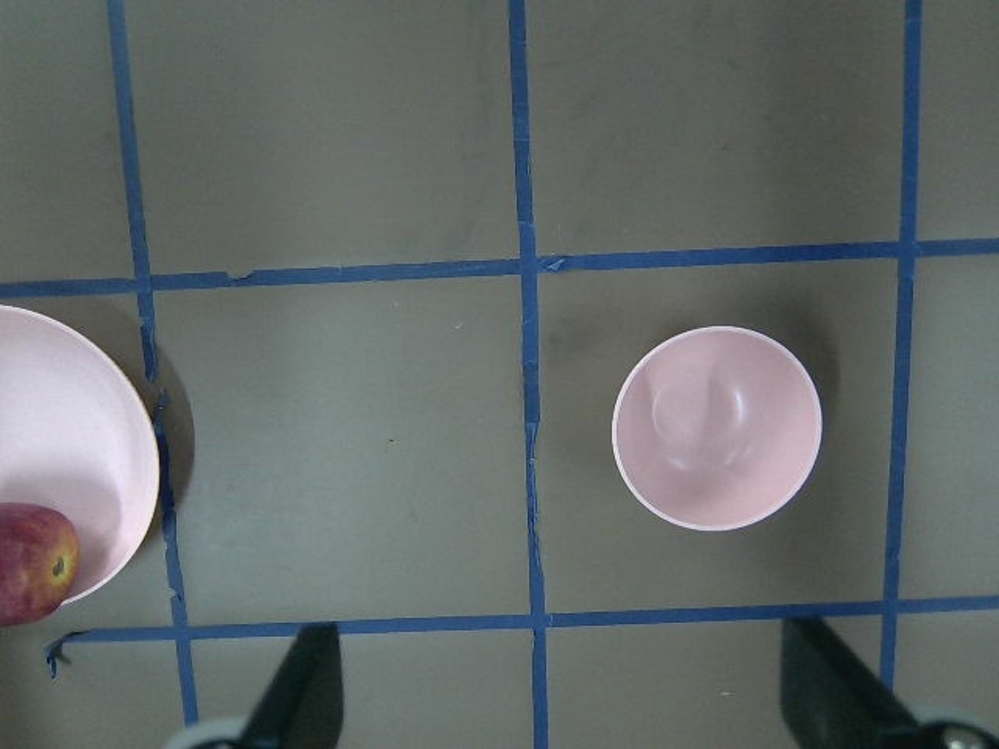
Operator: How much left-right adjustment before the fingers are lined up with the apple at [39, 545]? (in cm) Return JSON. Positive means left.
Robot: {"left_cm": 28}
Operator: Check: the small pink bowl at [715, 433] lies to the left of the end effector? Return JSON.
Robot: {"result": false}
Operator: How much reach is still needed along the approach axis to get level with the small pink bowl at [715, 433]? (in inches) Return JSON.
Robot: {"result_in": 12}
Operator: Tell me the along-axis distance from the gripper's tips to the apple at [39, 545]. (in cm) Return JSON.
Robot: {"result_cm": 25}
